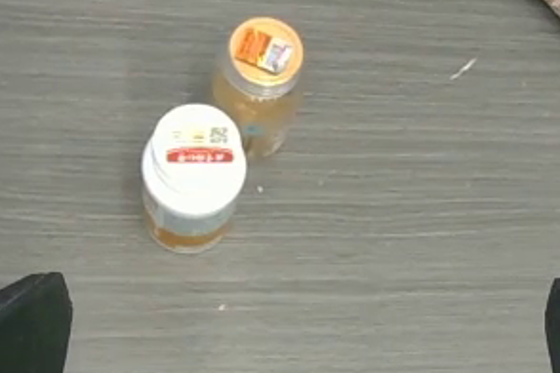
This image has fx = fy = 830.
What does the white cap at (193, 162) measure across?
The white cap at (193, 162): about 4.7 centimetres.
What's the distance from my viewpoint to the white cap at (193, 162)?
That's 36.8 centimetres.
